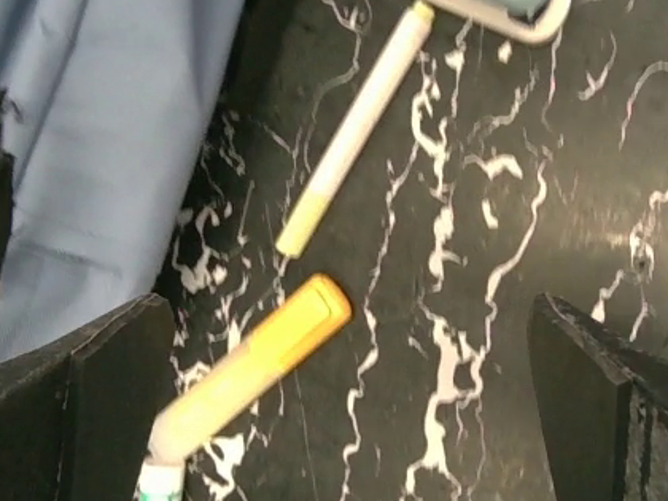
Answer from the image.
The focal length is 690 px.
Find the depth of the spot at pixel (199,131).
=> It's roughly 273 mm from the lens.
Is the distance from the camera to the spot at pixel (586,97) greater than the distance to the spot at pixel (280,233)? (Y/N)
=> N
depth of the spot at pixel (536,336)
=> I'd say 137 mm.
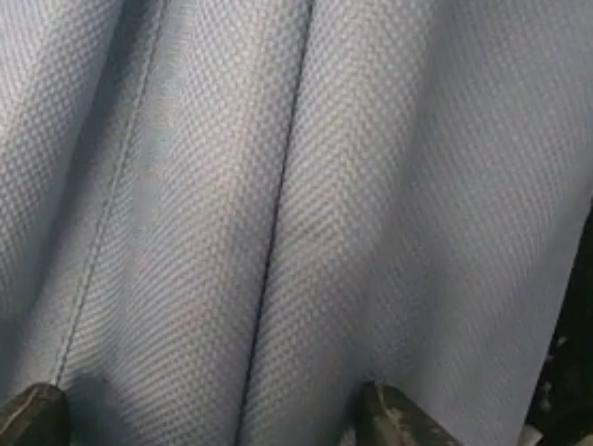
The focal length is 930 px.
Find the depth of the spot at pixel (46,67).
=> It's roughly 137 mm from the lens.
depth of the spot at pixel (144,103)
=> I'd say 136 mm.
